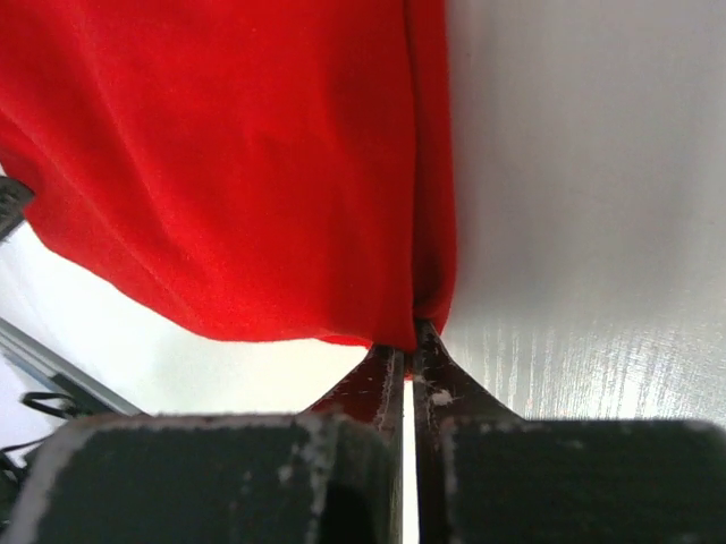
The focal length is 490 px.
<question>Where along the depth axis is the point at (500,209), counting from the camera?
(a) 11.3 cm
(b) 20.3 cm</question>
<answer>(a) 11.3 cm</answer>
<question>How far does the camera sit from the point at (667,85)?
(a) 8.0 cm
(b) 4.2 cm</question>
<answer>(a) 8.0 cm</answer>
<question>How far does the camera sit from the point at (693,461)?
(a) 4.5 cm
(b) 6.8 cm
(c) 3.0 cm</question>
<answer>(c) 3.0 cm</answer>
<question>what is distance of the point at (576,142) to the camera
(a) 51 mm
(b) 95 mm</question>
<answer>(b) 95 mm</answer>
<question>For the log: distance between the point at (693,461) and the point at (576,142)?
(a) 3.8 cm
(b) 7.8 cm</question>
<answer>(b) 7.8 cm</answer>
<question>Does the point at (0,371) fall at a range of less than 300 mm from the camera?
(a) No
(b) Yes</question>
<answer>(a) No</answer>
